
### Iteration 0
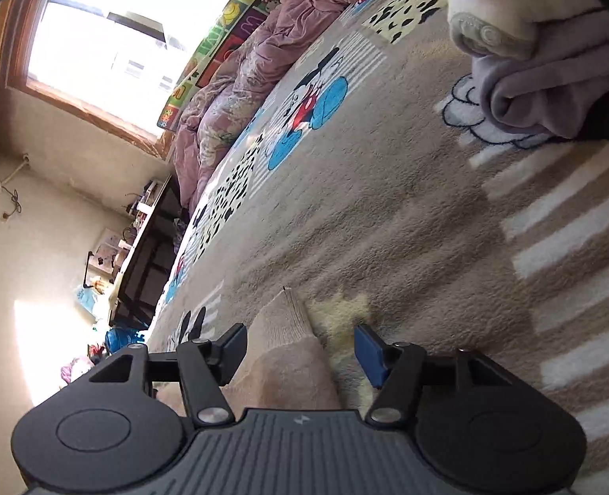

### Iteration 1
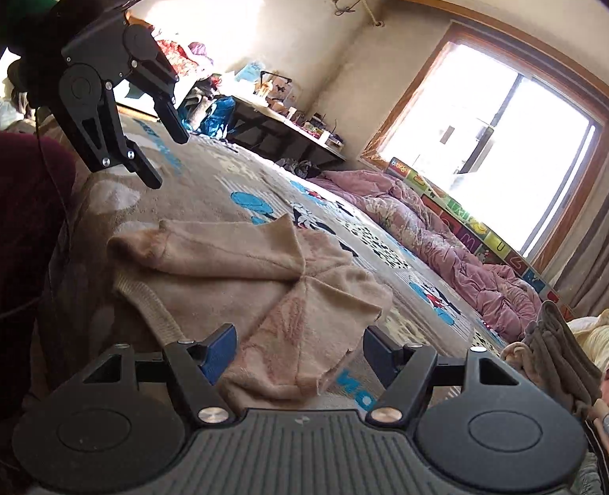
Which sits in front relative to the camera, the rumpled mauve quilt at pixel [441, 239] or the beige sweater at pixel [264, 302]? That would be the beige sweater.
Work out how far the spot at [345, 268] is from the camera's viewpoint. The depth is 504 mm.
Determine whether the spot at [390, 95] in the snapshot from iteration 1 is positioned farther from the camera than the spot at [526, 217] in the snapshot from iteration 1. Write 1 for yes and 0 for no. 1
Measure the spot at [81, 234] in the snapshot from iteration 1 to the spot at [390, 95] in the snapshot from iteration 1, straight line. About 2288 mm, straight-line.
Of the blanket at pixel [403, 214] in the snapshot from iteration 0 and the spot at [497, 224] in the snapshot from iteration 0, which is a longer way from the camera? The blanket at pixel [403, 214] in the snapshot from iteration 0, it's more distant.
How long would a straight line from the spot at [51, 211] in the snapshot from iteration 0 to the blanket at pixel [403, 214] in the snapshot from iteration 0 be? Roughly 2436 mm.
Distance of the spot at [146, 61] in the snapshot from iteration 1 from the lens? Maybe 190 mm.
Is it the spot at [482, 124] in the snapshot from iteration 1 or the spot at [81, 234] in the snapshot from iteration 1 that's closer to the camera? The spot at [81, 234] in the snapshot from iteration 1 is closer.
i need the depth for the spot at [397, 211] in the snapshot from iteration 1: Approximately 1587 mm.
